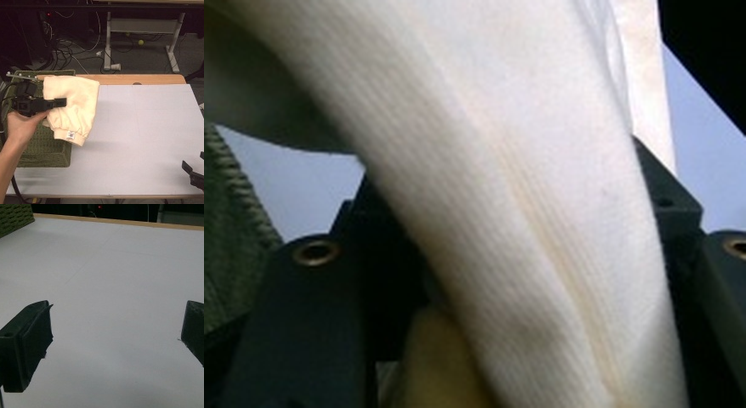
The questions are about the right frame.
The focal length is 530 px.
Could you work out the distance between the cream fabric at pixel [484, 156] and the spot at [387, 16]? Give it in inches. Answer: 0.8 inches
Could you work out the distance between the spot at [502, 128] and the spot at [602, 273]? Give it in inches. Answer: 0.9 inches
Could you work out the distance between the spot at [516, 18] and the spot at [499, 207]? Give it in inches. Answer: 1.0 inches
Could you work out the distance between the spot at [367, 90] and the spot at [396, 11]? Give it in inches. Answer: 0.4 inches
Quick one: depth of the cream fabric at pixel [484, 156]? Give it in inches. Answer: Close to 2.5 inches.
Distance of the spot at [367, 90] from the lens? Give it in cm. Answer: 6.2 centimeters, roughly.
